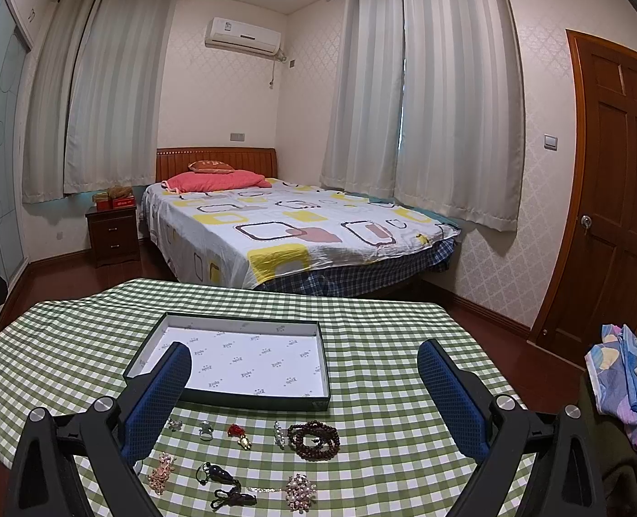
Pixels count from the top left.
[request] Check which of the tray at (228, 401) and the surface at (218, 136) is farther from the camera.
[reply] surface at (218, 136)
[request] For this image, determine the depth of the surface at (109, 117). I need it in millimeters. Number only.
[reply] 1693
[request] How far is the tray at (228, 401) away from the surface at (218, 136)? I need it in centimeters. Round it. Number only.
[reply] 286
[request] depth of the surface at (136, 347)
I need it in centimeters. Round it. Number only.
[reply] 45
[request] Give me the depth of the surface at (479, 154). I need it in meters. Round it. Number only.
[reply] 1.44
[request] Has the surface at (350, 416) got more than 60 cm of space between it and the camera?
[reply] No.
